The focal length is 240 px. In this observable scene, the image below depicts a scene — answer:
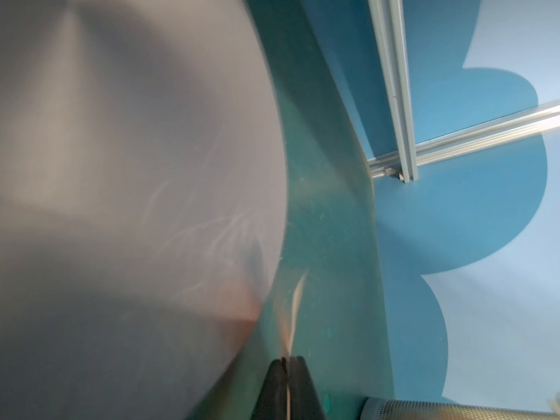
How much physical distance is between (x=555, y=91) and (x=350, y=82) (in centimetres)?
36.6

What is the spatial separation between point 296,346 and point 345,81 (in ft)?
1.235

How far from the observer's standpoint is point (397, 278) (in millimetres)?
496

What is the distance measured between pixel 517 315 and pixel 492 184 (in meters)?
0.228

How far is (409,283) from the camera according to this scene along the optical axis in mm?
480

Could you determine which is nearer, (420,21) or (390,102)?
(420,21)

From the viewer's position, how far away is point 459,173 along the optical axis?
1.605ft

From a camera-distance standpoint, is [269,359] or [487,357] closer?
[269,359]

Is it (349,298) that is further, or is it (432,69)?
(432,69)

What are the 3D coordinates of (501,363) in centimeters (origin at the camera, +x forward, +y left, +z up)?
(37.0, -37.8, -24.4)

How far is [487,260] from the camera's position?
0.419 m

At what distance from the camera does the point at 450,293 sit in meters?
0.435

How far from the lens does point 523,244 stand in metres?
0.397

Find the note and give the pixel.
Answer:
(296, 301)

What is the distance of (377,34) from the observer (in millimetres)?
296

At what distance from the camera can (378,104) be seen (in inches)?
16.27

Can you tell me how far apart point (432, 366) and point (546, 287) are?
0.749 ft

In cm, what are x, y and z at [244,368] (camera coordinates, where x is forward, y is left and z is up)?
(9.6, 1.5, -6.2)
